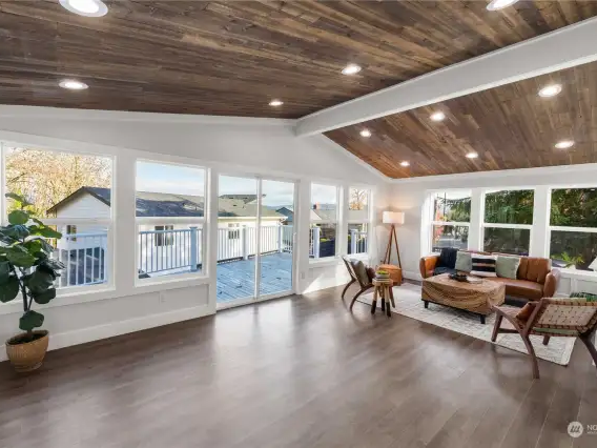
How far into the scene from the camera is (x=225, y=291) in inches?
202

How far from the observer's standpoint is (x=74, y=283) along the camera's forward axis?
3.67 m

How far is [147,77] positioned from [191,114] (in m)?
1.59

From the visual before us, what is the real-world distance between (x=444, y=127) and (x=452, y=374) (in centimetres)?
339

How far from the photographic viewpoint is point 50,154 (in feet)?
11.4

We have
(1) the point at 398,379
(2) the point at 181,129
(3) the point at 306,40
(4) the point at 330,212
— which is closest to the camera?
(3) the point at 306,40

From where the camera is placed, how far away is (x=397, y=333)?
3948mm

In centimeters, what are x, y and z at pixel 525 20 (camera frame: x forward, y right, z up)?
(233, 174, 156)

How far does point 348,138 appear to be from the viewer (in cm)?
586

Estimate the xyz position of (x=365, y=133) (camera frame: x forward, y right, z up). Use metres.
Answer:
(5.35, 1.16, 1.58)

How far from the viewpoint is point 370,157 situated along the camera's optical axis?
6563 mm

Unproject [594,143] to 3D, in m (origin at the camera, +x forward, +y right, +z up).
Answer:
(4.29, 4.23, 1.15)

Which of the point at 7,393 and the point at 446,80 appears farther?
the point at 446,80

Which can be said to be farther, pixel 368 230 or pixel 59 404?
pixel 368 230

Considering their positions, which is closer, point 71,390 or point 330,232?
point 71,390

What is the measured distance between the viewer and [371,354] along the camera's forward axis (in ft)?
11.0

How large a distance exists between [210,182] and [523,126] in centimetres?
445

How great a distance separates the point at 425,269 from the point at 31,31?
620 centimetres

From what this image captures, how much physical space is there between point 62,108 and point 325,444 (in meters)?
4.02

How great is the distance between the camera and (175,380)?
284cm

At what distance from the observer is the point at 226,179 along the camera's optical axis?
4866mm

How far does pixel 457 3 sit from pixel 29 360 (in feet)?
14.7

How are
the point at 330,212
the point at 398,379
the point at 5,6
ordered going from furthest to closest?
the point at 330,212, the point at 398,379, the point at 5,6
